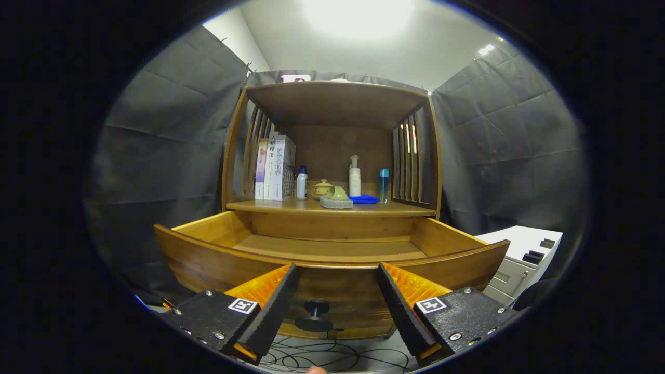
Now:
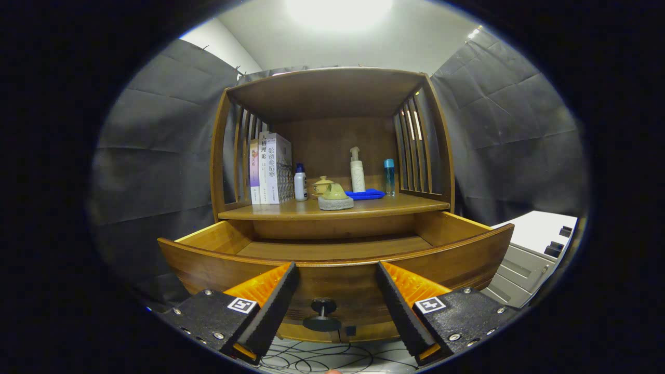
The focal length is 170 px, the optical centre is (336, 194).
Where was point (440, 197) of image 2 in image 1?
[428, 205]
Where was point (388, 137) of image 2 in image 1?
[385, 149]
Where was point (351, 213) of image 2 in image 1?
[351, 212]
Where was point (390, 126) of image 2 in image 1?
[389, 138]
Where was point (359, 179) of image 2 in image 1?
[356, 185]
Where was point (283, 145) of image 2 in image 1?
[290, 147]
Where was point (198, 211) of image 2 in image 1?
[195, 201]
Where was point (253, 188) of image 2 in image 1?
[258, 184]
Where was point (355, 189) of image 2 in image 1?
[352, 193]
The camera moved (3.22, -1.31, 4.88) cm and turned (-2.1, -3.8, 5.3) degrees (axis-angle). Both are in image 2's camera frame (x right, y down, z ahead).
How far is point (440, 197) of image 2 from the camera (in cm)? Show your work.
Match in image 1: (428, 205)
Lens distortion: too large to triangulate
Estimated depth ≈ 34.0 cm
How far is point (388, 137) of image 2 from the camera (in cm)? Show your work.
Match in image 1: (385, 149)
Lens distortion: too large to triangulate
Estimated depth ≈ 63.8 cm
